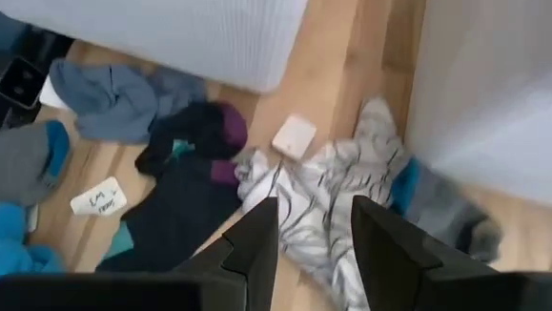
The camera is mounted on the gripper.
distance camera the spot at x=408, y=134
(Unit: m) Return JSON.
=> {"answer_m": 0.333}
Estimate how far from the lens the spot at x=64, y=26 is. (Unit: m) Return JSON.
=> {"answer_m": 0.320}
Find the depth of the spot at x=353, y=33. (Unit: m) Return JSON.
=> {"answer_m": 0.383}
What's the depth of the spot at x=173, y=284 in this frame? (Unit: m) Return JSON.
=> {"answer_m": 0.035}
